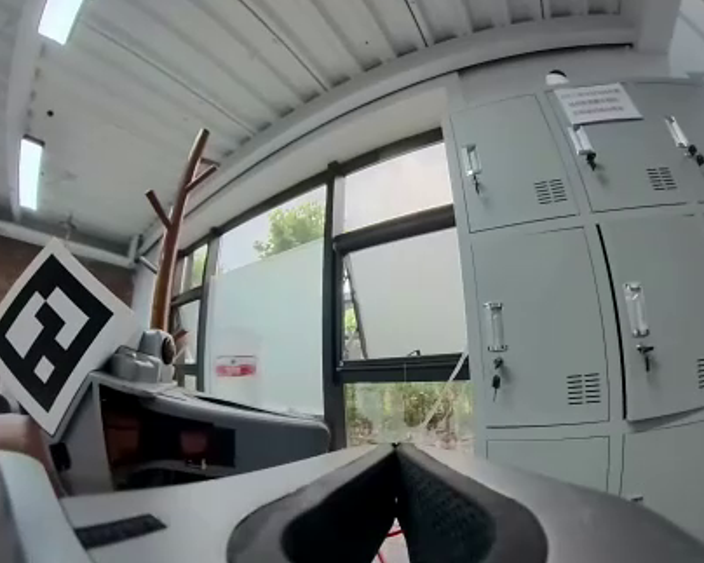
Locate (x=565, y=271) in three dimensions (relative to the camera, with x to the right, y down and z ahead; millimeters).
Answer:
(441, -34, 445)

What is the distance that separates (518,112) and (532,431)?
816mm

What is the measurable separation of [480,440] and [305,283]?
1.63 m

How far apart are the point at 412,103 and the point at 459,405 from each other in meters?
1.80

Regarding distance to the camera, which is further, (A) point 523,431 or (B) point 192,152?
(B) point 192,152

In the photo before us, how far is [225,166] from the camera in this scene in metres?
2.23

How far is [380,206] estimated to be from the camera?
177.6 centimetres

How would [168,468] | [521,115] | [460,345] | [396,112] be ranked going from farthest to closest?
[396,112] > [460,345] > [521,115] > [168,468]

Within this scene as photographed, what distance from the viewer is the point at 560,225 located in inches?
18.59

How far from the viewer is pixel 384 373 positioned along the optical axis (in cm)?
136.6

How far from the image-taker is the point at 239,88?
163.1 cm

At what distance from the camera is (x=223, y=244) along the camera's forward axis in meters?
2.83

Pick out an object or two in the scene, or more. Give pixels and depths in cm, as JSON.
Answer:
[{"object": "lockers", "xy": [631, 309], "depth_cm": 33.9}]

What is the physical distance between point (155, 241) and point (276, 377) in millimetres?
2782

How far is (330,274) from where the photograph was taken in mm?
1703

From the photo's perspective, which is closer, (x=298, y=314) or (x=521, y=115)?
(x=521, y=115)

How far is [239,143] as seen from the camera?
213.5 centimetres

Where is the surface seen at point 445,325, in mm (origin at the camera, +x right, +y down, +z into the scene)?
(505, 233, 1358)
